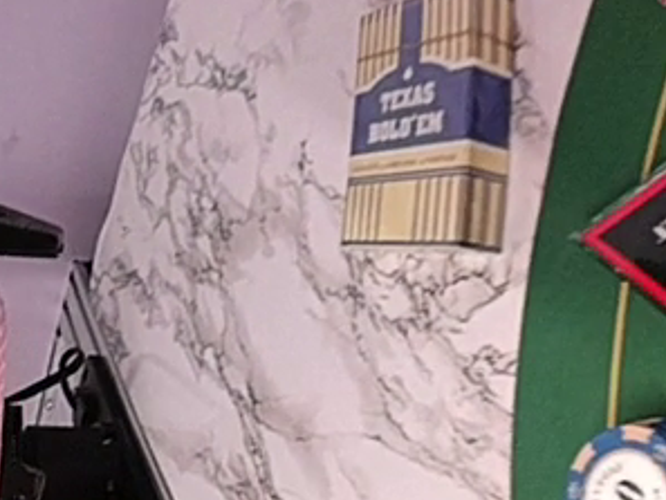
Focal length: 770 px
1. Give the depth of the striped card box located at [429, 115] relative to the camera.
About 10.0 in from the camera.
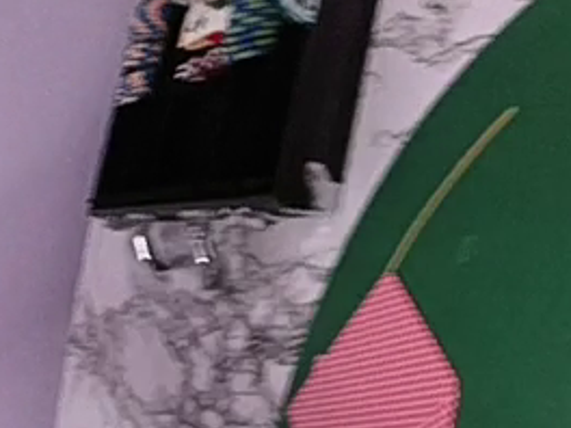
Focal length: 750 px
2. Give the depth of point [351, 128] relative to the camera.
About 13.6 in from the camera.
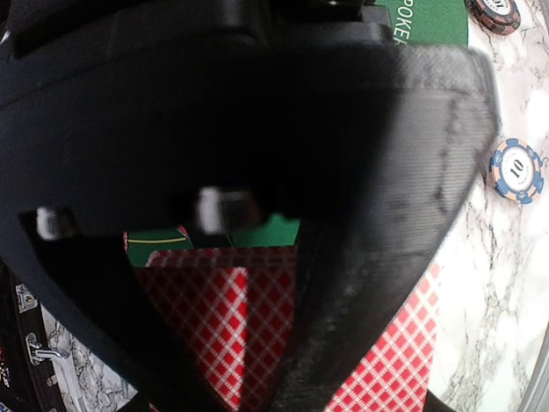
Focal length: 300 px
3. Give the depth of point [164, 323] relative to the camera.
About 1.9 in from the camera.
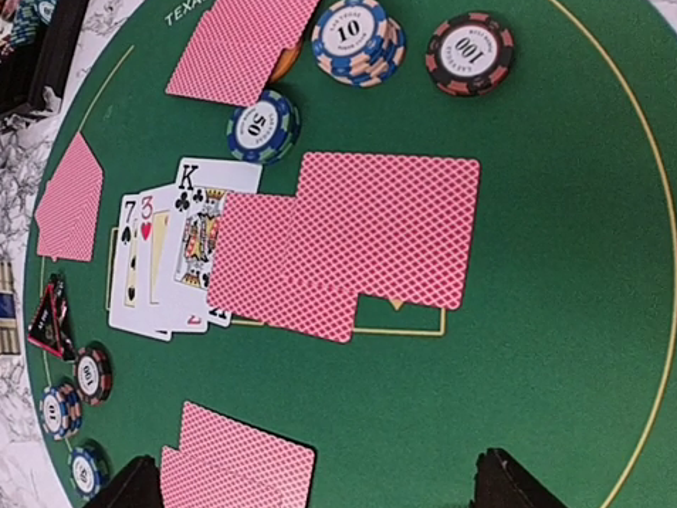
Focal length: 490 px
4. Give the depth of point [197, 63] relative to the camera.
About 11.0 in from the camera.
